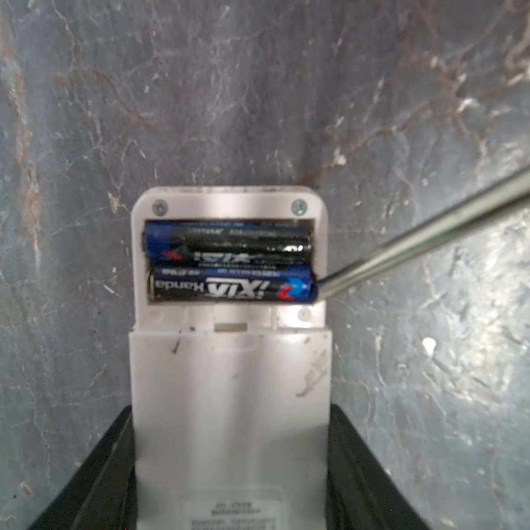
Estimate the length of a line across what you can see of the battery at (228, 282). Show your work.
Physical size ≈ 4.4 cm
Endpoints: (149, 282), (314, 284)
Apparent size = √((314 − 149)² + (284 − 282)²) = 165 px
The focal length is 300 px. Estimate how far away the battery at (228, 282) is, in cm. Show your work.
Distance from the camera = focal length × physical size / apparent size = 300 × 4.4 / 165 = 8.0 cm
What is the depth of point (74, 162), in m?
0.113
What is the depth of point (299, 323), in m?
0.080
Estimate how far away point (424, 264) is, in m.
0.085
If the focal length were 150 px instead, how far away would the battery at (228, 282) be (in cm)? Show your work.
Distance from the camera = focal length × physical size / apparent size = 150 × 4.4 / 165 = 4.0 cm
